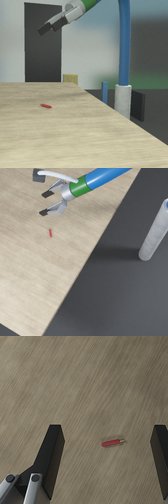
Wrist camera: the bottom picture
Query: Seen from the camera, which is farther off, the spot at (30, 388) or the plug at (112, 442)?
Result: spot at (30, 388)
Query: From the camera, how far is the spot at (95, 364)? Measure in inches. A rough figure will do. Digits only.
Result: 16
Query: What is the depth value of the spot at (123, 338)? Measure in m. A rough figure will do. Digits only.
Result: 0.41
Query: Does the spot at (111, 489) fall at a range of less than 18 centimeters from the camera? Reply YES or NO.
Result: NO
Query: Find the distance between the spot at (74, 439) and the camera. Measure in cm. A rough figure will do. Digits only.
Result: 39
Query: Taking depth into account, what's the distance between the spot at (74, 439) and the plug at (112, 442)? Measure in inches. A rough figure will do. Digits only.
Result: 3
